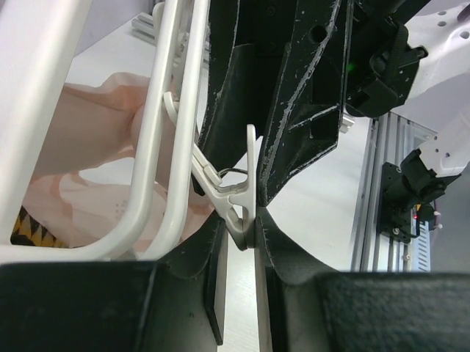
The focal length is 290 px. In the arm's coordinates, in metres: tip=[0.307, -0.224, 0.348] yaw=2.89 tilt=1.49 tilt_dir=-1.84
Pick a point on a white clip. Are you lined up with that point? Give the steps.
White clip: at (240, 194)
Where the gripper would land, going straight down: (238, 215)
Error right in the picture: about -0.003 m
Error up in the picture: about 0.000 m
Picture right, in the arm's axes = (cos(yaw), sin(yaw)) = (cos(2.89), sin(2.89)) = (-0.969, 0.249)
Picture up, in the arm's axes = (-sin(yaw), cos(yaw)) = (-0.249, -0.969)
Move = error right * picture right + error up * picture up = -0.003 * (-0.969, 0.249) + 0.000 * (-0.249, -0.969) = (0.003, -0.001) m
New position = tip + move = (0.307, -0.224) + (0.003, -0.001) = (0.310, -0.225) m
Distance to move = sqrt(0.003^2 + (-0.001)^2) = 0.003 m
Lined up (within 0.02 m)? 0.003 < 0.02, so yes
